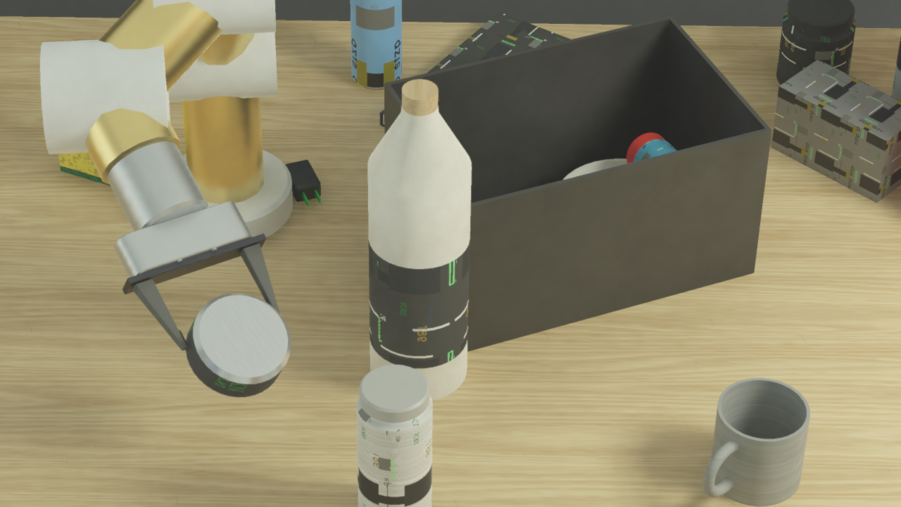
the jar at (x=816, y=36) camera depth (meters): 2.42
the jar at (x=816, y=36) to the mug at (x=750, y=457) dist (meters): 0.60
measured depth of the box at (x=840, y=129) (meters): 2.32
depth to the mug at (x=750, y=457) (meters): 1.98
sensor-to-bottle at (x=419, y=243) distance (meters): 1.99
